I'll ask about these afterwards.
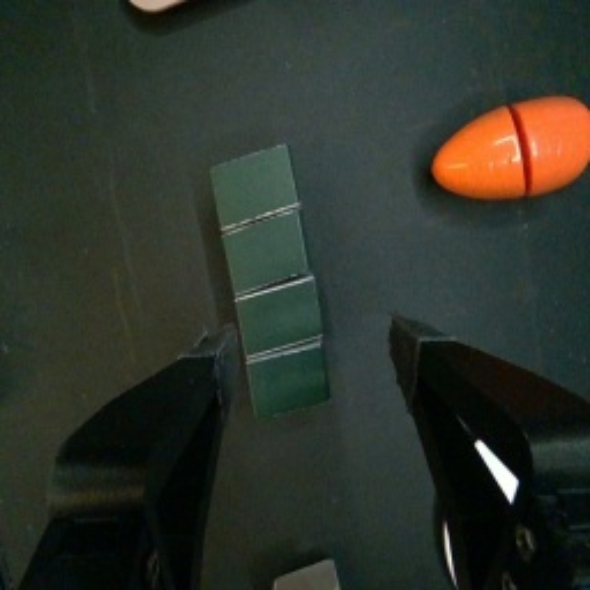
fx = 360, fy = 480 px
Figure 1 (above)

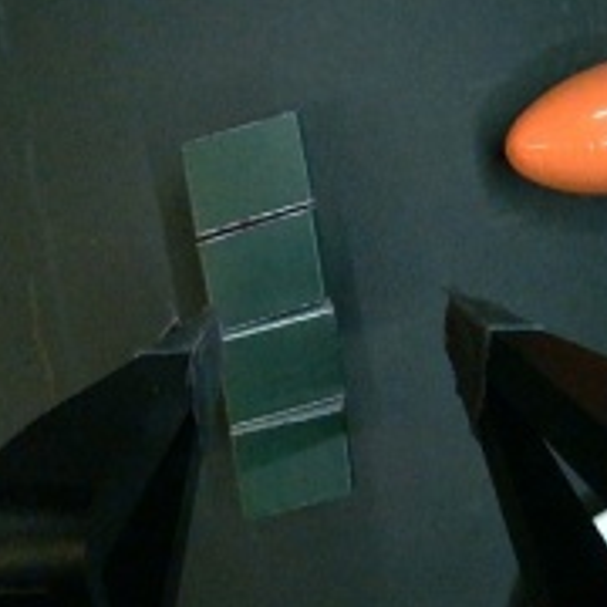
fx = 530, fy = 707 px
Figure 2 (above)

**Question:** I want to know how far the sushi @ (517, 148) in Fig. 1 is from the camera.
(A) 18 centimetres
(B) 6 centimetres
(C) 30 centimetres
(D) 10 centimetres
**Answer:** A

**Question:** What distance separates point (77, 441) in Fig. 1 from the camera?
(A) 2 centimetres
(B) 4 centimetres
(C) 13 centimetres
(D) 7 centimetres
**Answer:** D

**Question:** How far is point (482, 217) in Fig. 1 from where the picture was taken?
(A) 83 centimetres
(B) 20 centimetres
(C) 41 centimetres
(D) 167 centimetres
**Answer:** B

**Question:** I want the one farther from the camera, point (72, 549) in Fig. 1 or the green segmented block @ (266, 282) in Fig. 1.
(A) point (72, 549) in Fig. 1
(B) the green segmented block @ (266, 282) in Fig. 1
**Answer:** B

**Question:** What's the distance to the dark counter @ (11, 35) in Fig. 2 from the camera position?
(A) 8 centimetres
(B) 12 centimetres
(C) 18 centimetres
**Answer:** C

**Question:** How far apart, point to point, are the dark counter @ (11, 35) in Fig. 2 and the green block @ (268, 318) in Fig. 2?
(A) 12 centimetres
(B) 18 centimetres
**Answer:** A

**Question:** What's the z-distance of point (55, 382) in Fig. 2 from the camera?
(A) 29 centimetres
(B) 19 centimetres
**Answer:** B

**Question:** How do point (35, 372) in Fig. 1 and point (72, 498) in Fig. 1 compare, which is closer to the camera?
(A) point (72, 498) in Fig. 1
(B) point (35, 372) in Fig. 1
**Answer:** A

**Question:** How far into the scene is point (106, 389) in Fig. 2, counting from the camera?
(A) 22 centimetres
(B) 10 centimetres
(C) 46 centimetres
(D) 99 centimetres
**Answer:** B

